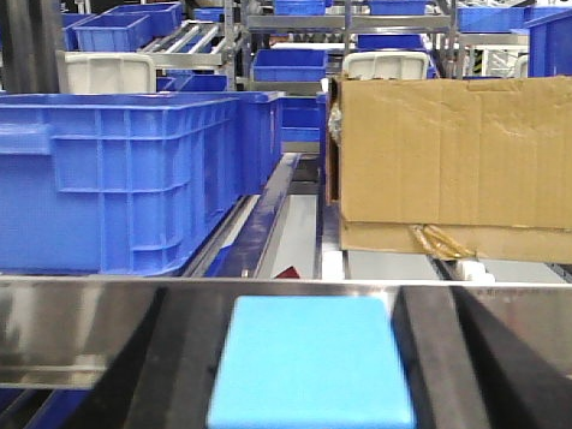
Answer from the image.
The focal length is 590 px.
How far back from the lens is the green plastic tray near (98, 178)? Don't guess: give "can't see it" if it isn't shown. can't see it
The pale blue block near (314, 380): more than 15 cm from the lens or not? Return a boolean. Don't guess: give "can't see it" if it isn't shown. False
